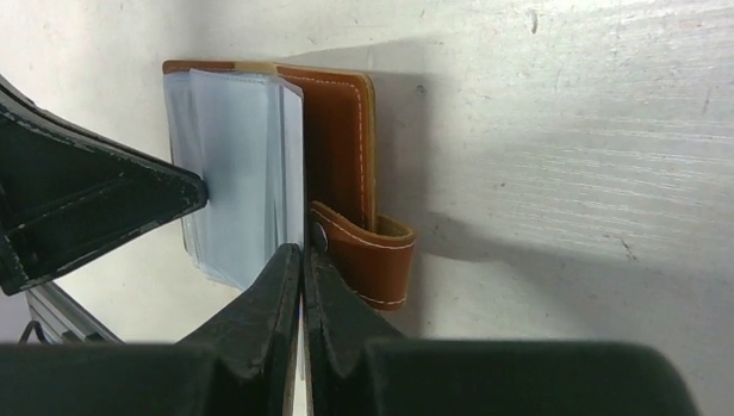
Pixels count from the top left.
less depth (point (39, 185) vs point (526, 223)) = point (526, 223)
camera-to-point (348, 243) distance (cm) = 15.1
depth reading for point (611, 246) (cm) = 13.1
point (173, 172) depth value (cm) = 21.4
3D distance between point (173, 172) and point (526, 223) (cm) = 14.4
